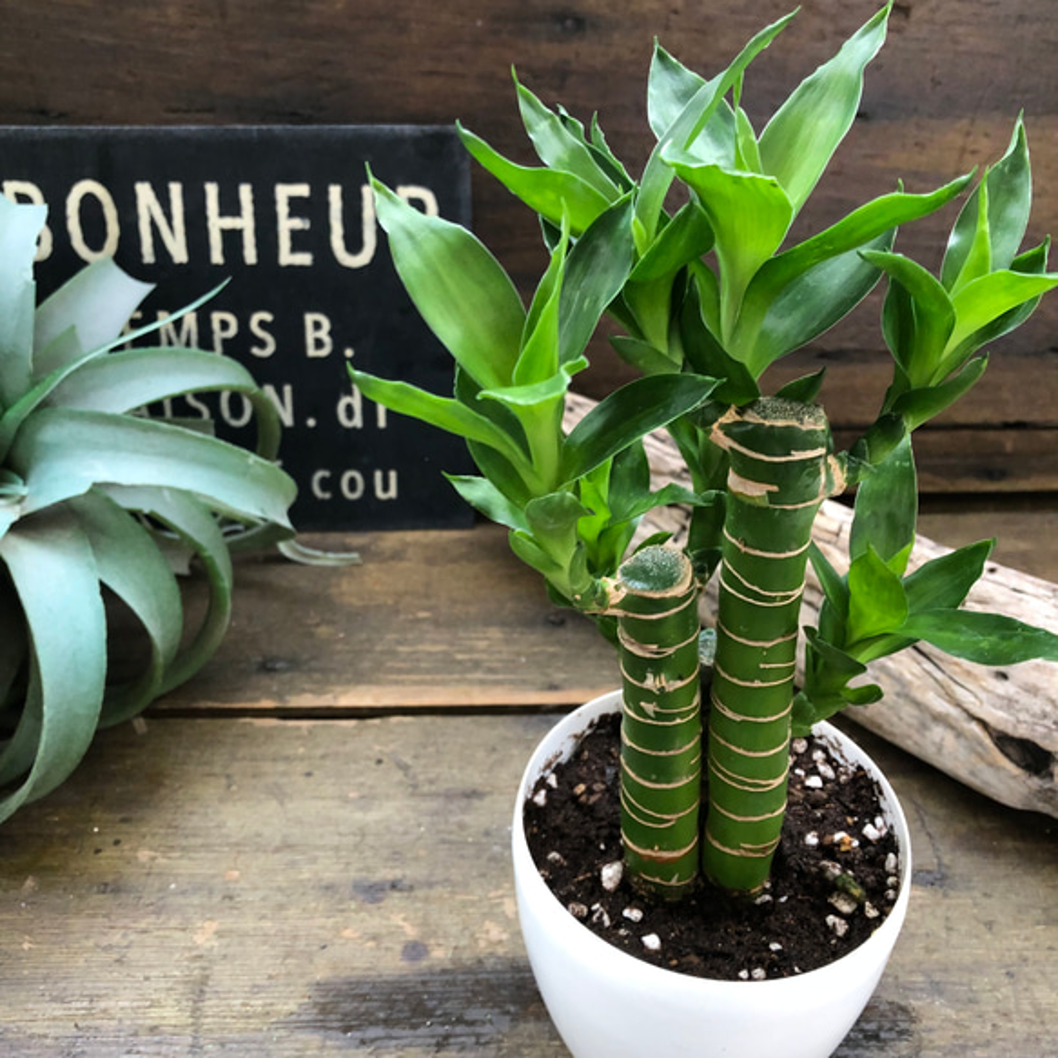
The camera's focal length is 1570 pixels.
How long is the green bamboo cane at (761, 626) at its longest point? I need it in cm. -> 11.7 centimeters
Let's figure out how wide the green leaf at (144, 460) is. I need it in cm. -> 2.1 centimeters
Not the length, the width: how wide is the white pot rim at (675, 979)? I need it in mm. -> 101 millimeters
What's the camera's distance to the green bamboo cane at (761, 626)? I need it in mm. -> 377 millimeters
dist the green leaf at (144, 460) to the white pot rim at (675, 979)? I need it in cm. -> 25.1 centimeters
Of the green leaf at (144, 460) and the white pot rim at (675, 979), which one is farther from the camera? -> the green leaf
